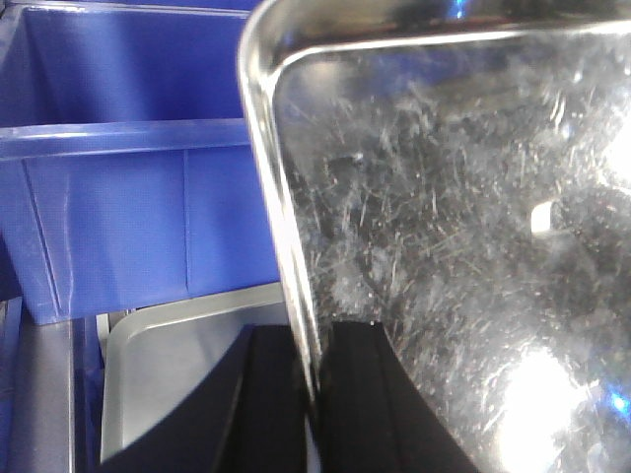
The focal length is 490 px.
range to the surface at (x=369, y=300) (meters) ... 0.143
sensor-to-surface at (x=384, y=111) distance (meters) ... 0.159
closer to viewer the surface at (x=283, y=233) vs the surface at (x=385, y=453) ... surface at (x=385, y=453)
spatial distance the surface at (x=39, y=401) to the surface at (x=298, y=335) (meters) ... 0.304
the surface at (x=39, y=401) to the surface at (x=298, y=335) depth separation (meters) ... 0.225
distance from camera to the surface at (x=482, y=147) (meters) ... 0.167
